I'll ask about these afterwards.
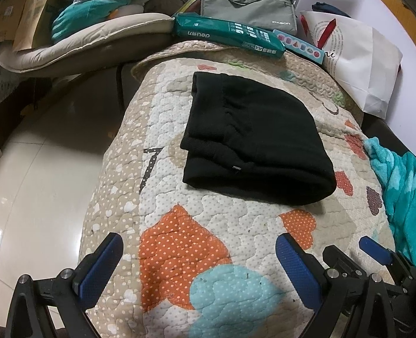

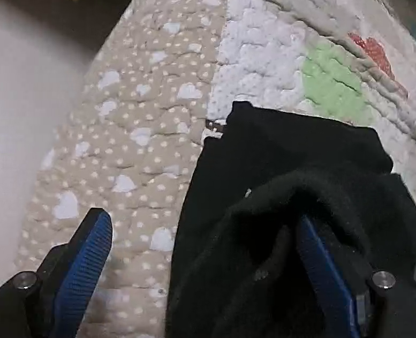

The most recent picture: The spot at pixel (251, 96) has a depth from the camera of 0.210m.
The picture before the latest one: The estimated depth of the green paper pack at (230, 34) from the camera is 0.393m.
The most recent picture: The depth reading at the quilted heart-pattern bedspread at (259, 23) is 0.237m.
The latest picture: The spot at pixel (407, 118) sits 0.313m from the camera.
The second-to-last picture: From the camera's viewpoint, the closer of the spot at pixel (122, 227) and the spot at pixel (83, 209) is the spot at pixel (122, 227).
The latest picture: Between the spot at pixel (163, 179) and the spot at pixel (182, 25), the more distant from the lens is the spot at pixel (182, 25).
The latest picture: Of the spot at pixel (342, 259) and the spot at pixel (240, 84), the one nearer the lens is the spot at pixel (342, 259).
